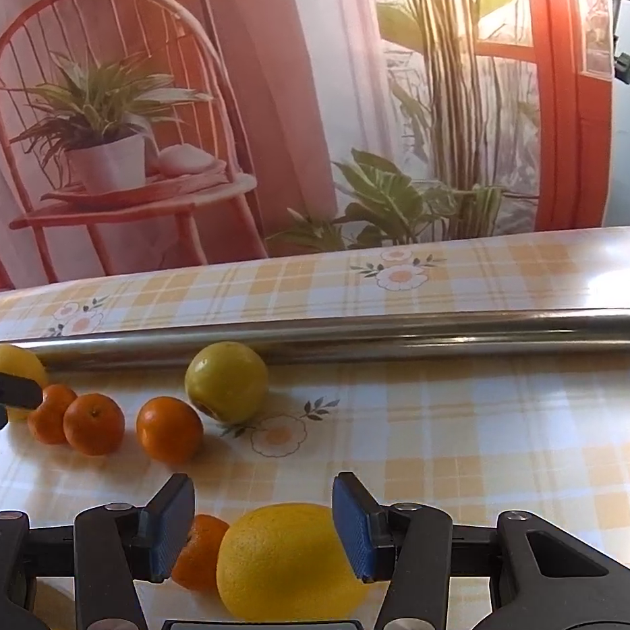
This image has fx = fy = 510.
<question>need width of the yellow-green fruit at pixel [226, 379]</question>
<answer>about 1.7 inches</answer>
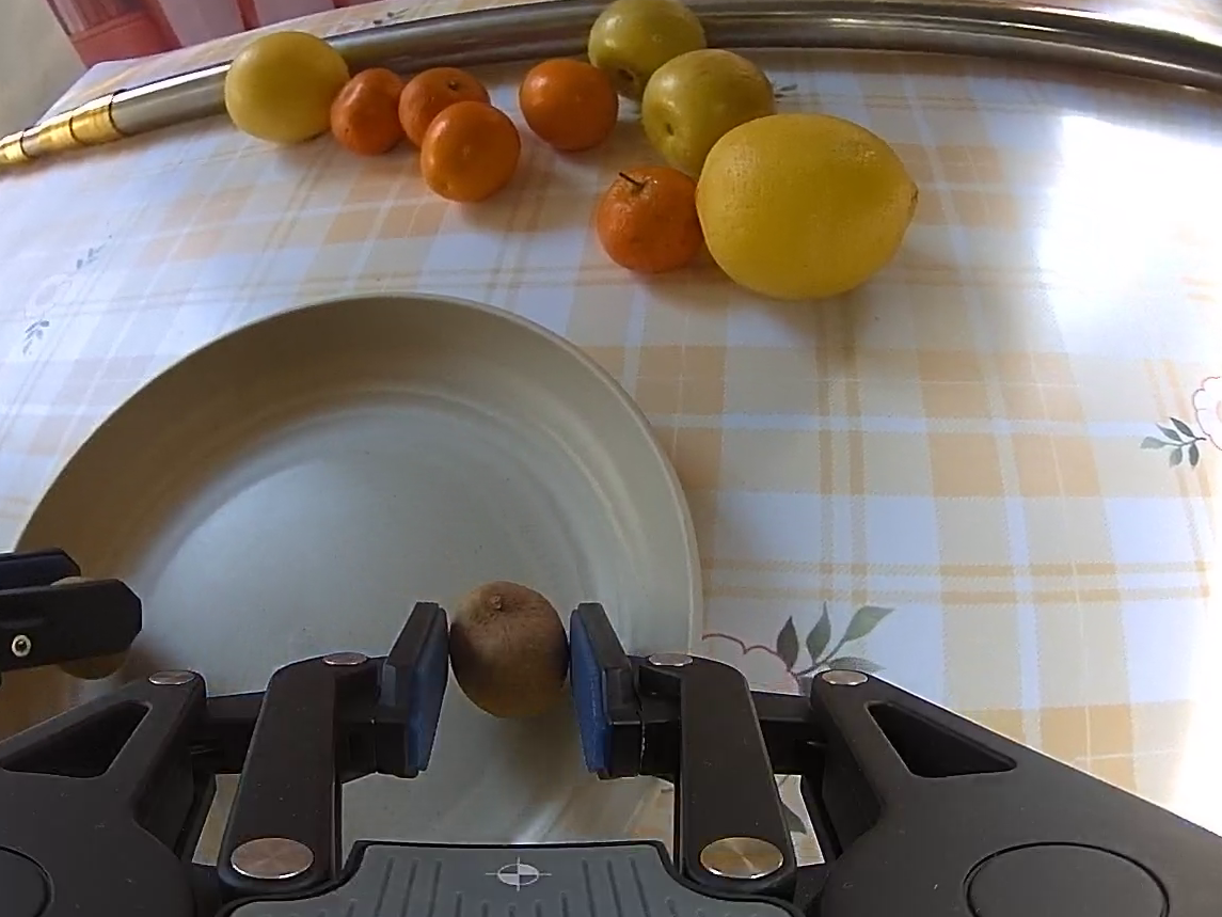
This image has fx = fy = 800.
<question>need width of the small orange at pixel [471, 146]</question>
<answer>about 1.4 inches</answer>
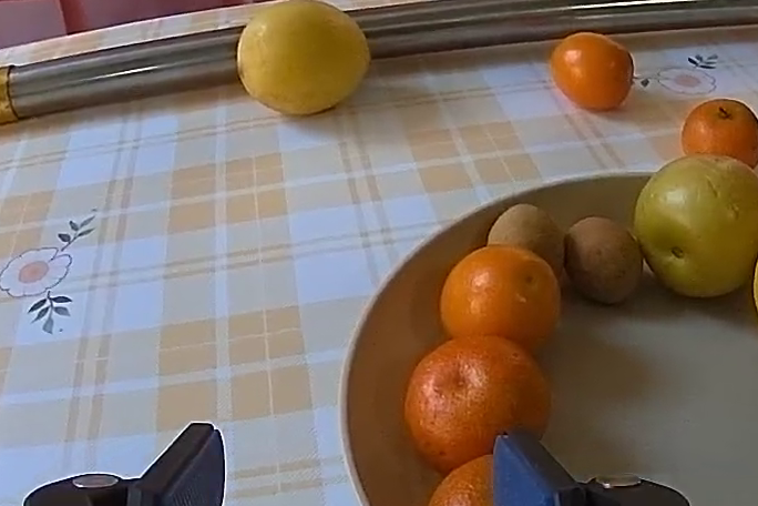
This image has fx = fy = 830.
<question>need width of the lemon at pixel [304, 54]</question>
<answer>about 2.3 inches</answer>
